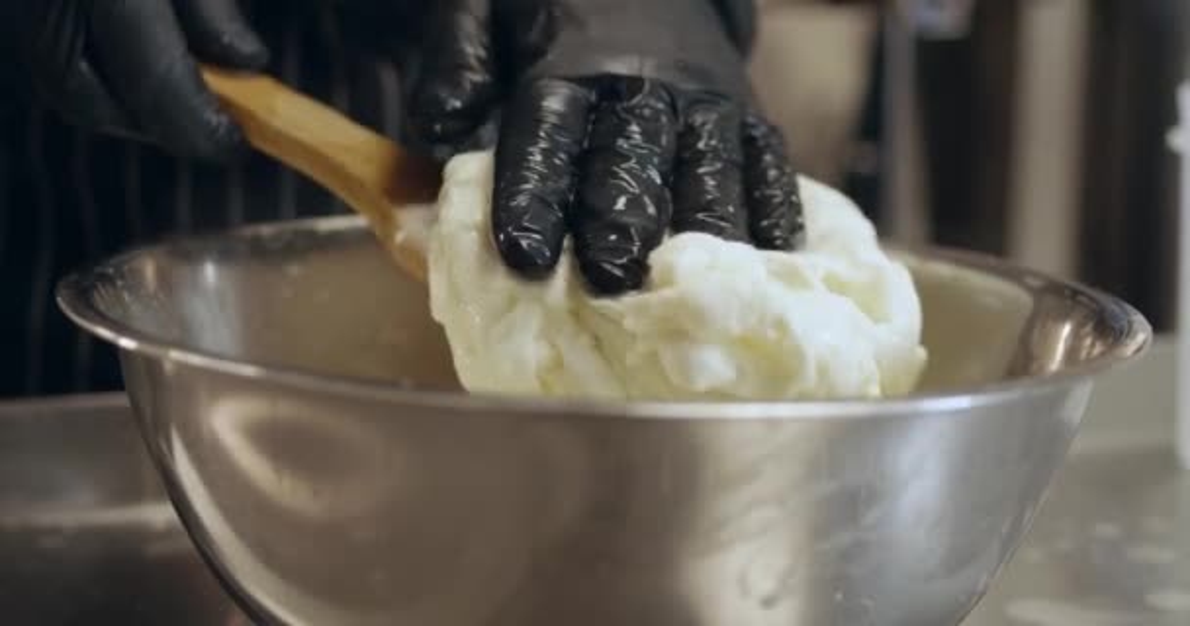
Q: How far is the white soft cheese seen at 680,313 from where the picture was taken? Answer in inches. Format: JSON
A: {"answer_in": 27}
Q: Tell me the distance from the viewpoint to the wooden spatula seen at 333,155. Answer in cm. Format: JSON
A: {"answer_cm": 81}
